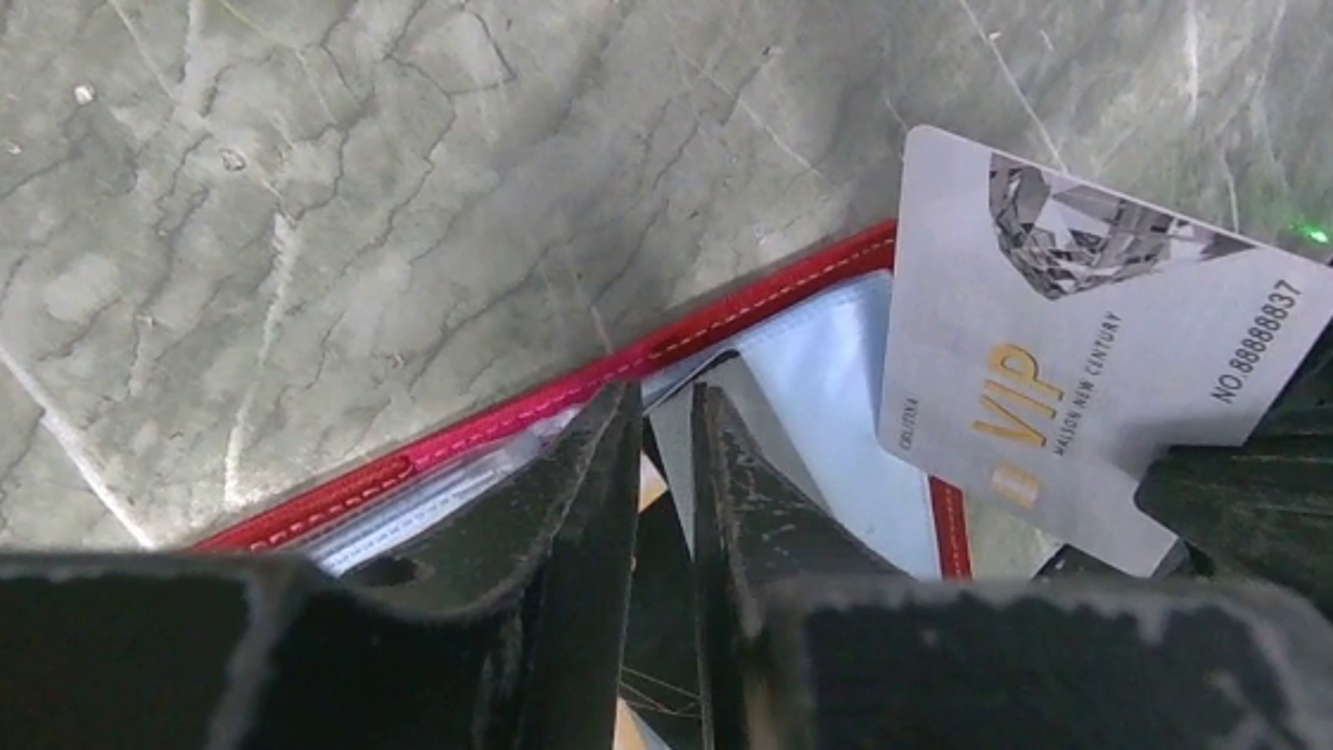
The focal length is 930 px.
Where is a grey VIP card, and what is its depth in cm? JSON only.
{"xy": [1085, 342], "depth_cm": 13.1}
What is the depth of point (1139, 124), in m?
0.20
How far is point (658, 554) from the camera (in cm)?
16.7
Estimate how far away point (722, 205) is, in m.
0.16
